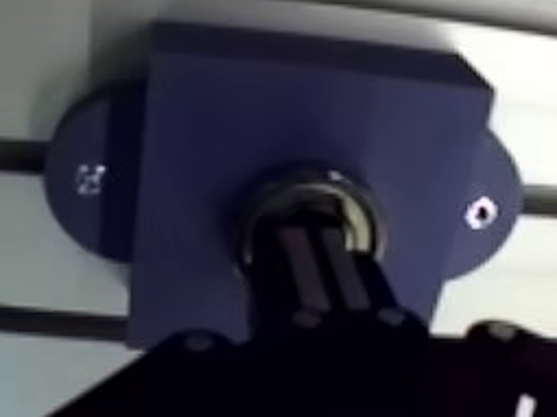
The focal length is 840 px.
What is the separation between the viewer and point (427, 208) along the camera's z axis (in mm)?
189

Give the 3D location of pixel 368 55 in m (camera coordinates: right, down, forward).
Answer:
(0.020, -0.034, 0.186)

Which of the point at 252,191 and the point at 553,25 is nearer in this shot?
the point at 252,191

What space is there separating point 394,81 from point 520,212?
0.060 meters

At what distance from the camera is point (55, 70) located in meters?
0.189

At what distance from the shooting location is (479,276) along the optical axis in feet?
0.759

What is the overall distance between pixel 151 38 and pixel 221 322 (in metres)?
0.068

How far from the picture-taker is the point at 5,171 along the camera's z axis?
20.1 centimetres

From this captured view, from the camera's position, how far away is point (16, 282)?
215mm

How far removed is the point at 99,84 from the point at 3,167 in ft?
0.111

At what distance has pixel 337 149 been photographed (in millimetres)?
180

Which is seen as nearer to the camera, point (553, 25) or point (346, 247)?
point (346, 247)

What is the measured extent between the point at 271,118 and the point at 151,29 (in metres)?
0.037

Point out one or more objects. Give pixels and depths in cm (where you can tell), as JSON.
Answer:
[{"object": "housing", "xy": [311, 101], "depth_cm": 17.4}, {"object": "ear", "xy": [488, 199]}, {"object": "bearing", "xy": [315, 177], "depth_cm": 18.0}]

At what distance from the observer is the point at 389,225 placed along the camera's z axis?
0.621ft

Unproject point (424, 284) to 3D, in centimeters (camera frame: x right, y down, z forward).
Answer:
(3.5, 1.8, 19.8)

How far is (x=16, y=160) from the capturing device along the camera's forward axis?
0.204 metres

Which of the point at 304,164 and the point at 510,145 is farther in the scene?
the point at 510,145
